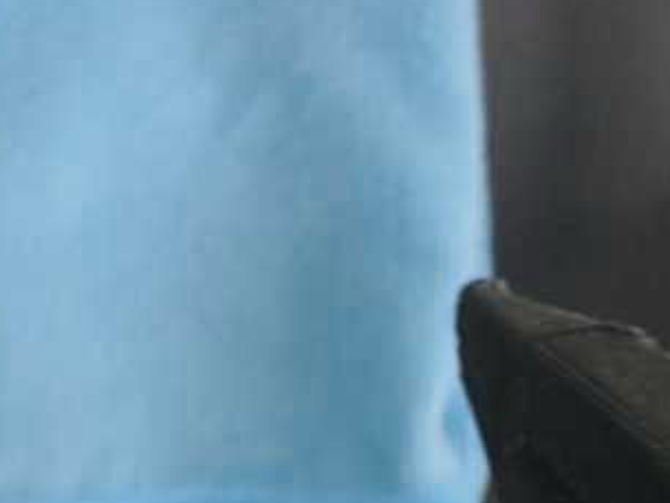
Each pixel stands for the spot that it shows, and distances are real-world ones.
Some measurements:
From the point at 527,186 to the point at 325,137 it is 5.1 centimeters.
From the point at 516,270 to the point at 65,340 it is 9.9 centimeters.
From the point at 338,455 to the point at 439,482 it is 2.0 centimeters.
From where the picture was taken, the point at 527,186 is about 31.0 centimeters away.
